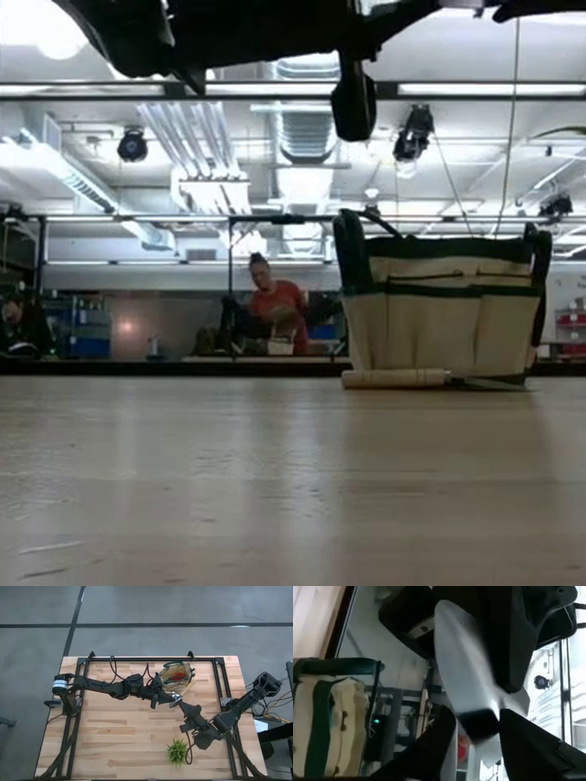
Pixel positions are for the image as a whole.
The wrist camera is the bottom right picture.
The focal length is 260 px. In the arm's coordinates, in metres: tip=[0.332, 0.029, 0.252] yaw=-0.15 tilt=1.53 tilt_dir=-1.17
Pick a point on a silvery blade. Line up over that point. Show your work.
Silvery blade: pixel (464, 680)
Spot straight below the gripper: (483, 722)
Error right in the image ≈ 0.017 m (measured parallel to the ground, though from here the point appears left of the landing spot)
Error up in the image ≈ 0.003 m
Image right, in the arm's axes = (cos(yaw), sin(yaw)) = (cos(-0.15), sin(-0.15)) = (0.989, -0.149)
Image up, in the arm's axes = (-sin(yaw), cos(yaw)) = (0.149, 0.989)
Move = error right · image right + error up · image up = 0.017 · (0.989, -0.149) + 0.003 · (0.149, 0.989) = (0.017, 0.000) m
New position = tip + move = (0.332, 0.029) + (0.017, 0.000) = (0.349, 0.029) m
Distance to move = √(0.017² + 0.000²) = 0.017 m
Lined up already (within 0.02 m)? 0.017 < 0.02, so yes
